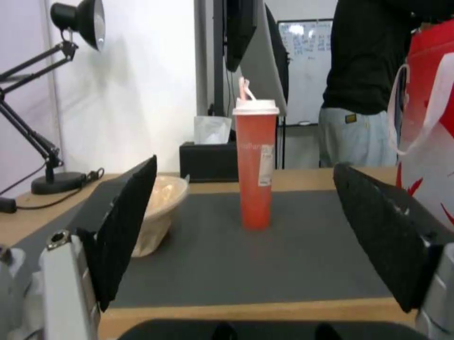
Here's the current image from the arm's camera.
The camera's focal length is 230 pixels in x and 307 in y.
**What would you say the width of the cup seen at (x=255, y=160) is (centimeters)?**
7.0

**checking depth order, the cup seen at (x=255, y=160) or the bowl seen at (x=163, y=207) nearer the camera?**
bowl

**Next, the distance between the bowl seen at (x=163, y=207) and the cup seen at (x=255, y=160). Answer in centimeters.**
17.8

